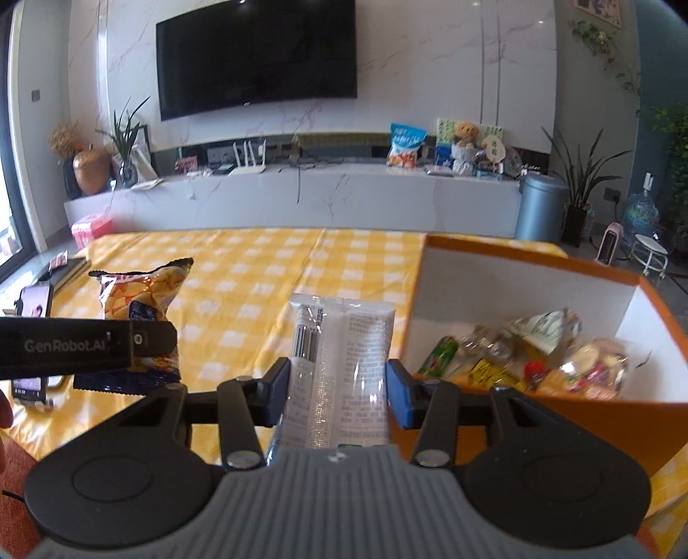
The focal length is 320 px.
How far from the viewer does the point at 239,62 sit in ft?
4.408

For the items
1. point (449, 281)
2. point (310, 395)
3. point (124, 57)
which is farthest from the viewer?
point (124, 57)

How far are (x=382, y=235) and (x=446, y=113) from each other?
133.1 centimetres

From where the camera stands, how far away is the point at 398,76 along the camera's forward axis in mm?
1406

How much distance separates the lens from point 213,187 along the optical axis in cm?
158.8

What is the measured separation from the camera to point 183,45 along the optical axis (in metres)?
1.278

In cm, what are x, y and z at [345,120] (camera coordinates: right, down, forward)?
(2.8, -92.0, 157.8)

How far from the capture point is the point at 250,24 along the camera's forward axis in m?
1.216

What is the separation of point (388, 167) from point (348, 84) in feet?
1.607

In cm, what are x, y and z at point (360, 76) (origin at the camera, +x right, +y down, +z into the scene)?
(10.7, -112.8, 143.1)

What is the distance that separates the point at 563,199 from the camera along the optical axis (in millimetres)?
1211

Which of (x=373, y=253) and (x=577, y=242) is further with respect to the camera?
(x=577, y=242)

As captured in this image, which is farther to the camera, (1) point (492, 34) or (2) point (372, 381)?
(1) point (492, 34)

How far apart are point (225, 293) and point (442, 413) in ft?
1.333

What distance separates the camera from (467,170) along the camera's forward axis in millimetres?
1511

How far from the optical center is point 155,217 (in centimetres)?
170.6

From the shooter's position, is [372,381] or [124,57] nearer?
[372,381]

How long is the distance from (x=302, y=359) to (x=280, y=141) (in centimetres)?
178.2

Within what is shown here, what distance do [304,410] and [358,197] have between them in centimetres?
152.3

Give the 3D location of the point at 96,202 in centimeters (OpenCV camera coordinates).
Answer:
(-168.8, -60.8, 169.9)

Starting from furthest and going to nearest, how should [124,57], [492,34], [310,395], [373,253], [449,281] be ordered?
[124,57], [492,34], [373,253], [449,281], [310,395]

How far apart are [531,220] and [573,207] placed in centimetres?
44.7

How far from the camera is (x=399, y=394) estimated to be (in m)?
0.112
